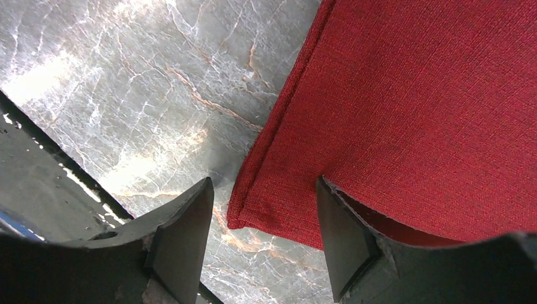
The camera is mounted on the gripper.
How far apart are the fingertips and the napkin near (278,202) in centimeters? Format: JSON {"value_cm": 1.5}
